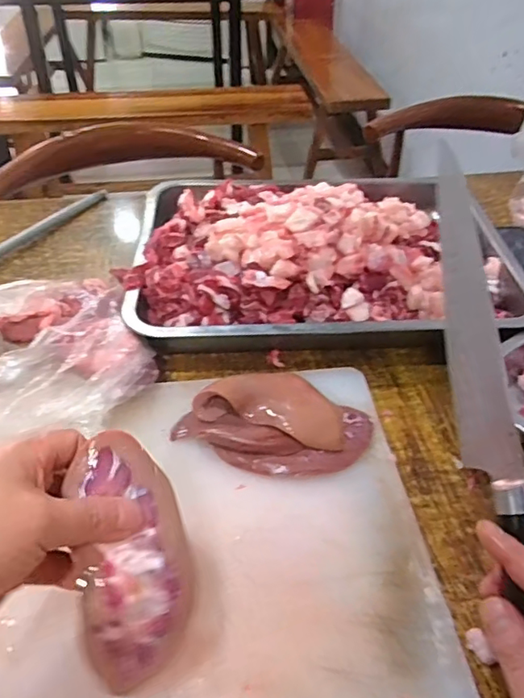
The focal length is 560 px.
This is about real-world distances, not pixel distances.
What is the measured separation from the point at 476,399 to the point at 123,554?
214 millimetres

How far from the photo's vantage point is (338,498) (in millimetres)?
410

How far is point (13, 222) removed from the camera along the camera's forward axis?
0.704 meters

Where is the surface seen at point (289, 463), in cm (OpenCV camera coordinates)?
(2.1, 8.7, 42.5)

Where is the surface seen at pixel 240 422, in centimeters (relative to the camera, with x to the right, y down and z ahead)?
(-1.7, 5.8, 44.2)

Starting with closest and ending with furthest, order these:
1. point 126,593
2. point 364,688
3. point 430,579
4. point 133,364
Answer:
point 126,593 < point 364,688 < point 430,579 < point 133,364

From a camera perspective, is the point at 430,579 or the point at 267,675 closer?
the point at 267,675

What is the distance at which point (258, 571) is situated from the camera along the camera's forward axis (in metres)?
0.369

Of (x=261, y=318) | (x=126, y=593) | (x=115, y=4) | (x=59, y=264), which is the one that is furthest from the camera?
(x=115, y=4)

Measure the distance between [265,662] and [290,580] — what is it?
0.052m

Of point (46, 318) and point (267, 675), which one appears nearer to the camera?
point (267, 675)

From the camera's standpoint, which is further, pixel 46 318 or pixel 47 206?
pixel 47 206

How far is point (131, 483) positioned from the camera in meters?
0.307

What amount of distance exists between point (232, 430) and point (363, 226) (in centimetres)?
23.8

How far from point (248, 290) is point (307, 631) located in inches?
11.40

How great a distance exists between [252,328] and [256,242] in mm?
92

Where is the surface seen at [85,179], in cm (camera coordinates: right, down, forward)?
(-74.4, -71.4, 237.1)

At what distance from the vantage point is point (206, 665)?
32.3 centimetres

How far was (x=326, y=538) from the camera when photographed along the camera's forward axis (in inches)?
15.22

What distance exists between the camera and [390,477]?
1.375ft

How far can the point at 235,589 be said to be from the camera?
14.12 inches

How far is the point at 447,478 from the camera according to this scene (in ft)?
1.422

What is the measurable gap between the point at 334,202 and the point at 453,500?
300 mm
